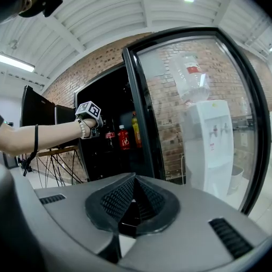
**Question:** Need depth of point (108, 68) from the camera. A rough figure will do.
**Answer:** 29 cm.

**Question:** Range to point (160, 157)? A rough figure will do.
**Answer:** 21 cm.

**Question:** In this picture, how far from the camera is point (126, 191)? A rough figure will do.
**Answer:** 9 cm.

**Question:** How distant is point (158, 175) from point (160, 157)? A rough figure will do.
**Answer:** 5 cm.

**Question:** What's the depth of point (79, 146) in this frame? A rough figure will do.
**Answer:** 37 cm.

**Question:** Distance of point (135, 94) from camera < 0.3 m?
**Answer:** Yes.

